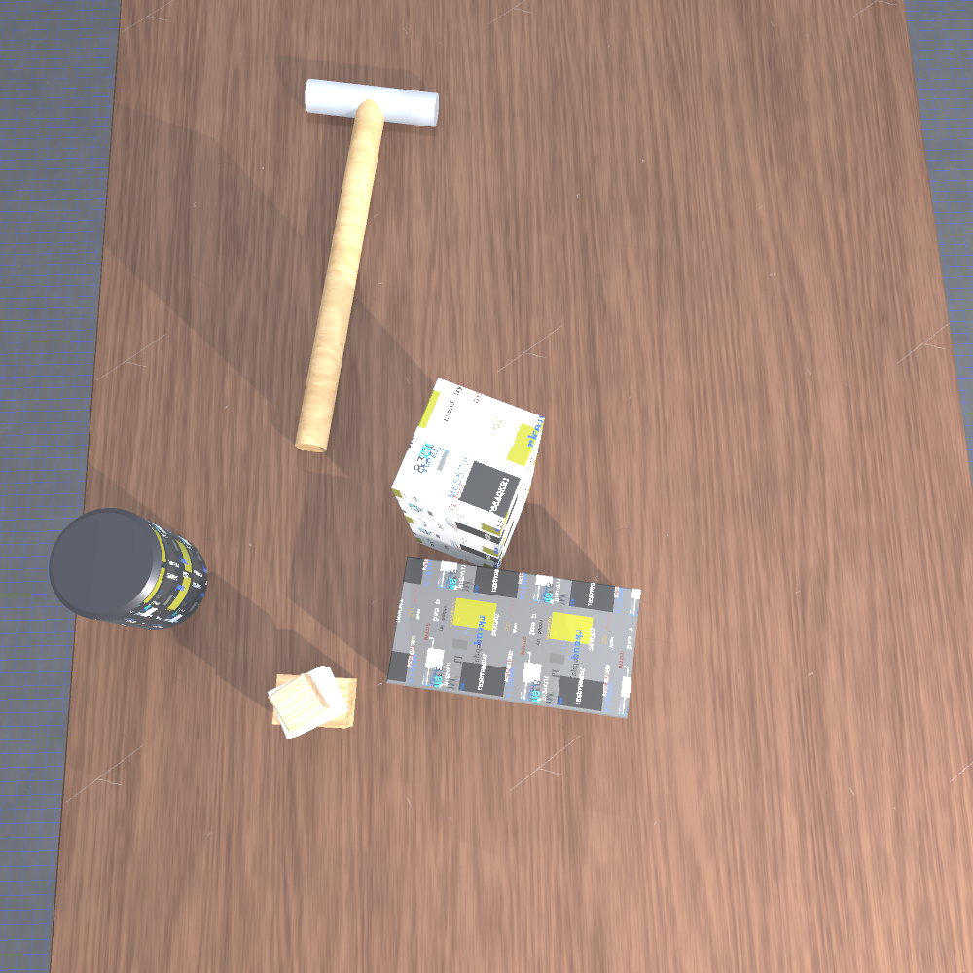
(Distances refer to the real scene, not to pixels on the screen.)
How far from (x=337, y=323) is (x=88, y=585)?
272mm

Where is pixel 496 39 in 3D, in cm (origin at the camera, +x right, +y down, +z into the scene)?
(0.9, -39.5, 81.1)

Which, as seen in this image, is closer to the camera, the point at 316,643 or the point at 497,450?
the point at 497,450

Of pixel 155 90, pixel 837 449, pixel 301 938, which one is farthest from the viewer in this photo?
pixel 155 90

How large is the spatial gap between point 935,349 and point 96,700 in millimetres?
714

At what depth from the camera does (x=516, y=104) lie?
796 millimetres

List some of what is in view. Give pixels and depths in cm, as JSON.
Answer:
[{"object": "hammer", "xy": [349, 231], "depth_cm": 74.3}, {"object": "can", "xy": [126, 570], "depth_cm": 59.9}]

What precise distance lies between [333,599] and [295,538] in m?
0.057

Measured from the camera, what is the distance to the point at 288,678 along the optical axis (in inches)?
25.61

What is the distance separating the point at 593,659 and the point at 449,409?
8.25 inches

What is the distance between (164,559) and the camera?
2.004 feet

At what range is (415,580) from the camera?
2.087 ft

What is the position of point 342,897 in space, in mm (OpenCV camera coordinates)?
(-103, 295, 658)

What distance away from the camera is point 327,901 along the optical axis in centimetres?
65.7

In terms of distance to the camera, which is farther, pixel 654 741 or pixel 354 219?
pixel 354 219

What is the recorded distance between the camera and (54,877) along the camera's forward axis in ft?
4.794

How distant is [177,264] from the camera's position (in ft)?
2.509

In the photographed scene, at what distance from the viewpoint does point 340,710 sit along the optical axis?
24.09 inches
